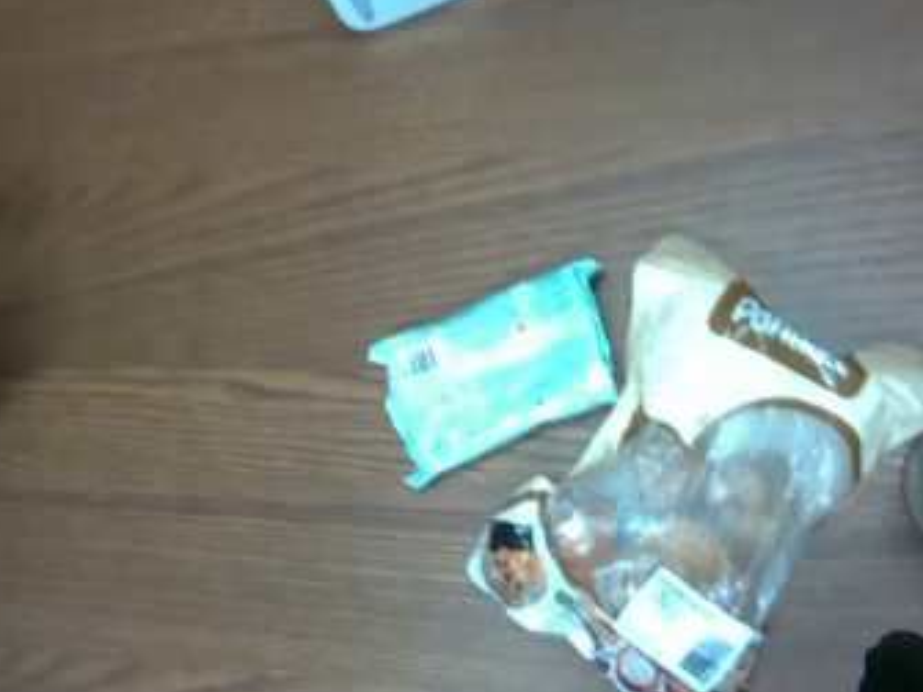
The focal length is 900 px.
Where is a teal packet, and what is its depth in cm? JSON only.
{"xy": [500, 368], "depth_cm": 44.1}
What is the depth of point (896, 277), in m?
0.420
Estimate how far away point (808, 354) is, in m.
0.374
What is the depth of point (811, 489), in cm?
37.1
